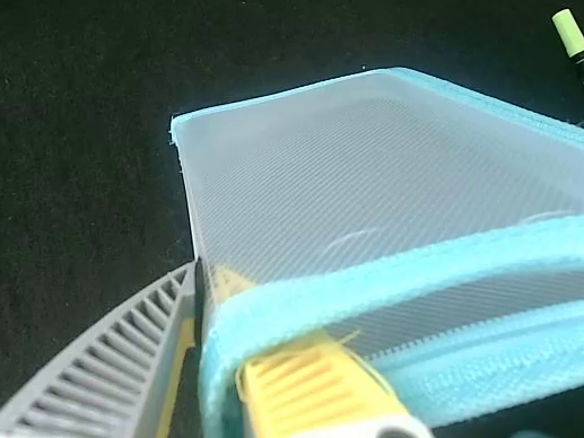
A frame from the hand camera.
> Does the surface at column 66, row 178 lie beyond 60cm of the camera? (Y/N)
N
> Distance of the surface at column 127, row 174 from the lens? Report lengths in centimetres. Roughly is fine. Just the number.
28
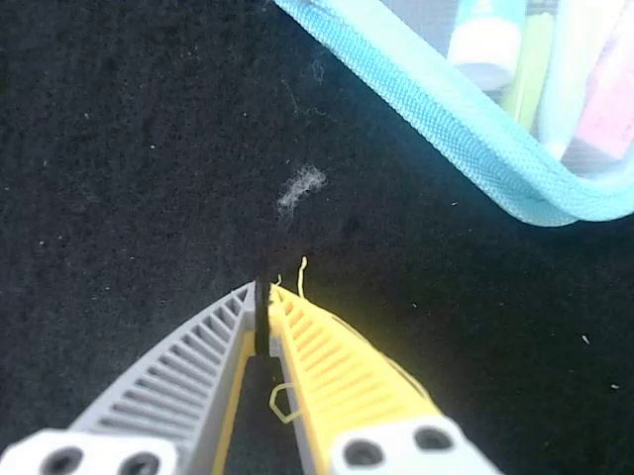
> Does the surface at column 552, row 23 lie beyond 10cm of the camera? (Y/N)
Y
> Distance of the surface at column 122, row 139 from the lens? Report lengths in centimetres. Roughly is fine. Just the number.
15
